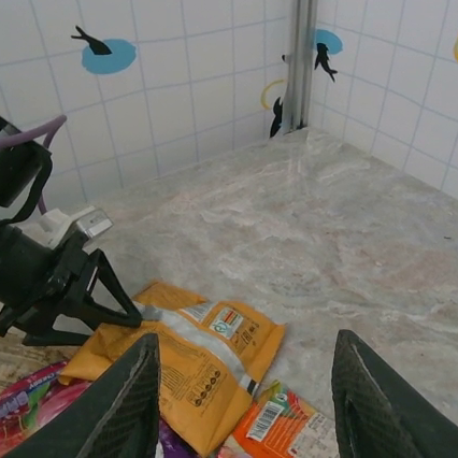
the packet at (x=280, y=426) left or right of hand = Right
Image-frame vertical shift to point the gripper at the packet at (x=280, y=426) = Down
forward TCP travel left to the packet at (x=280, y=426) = 156 millimetres
